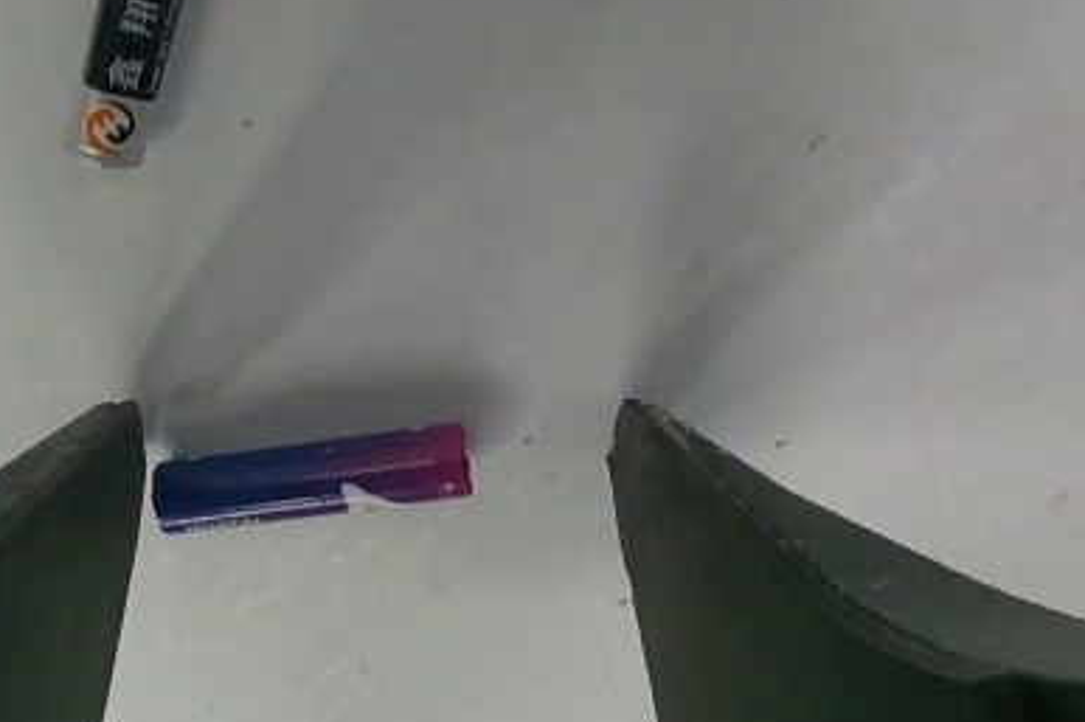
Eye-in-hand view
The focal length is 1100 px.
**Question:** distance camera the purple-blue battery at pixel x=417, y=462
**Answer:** Roughly 148 millimeters.

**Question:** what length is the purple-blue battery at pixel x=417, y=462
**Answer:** 43 millimeters.

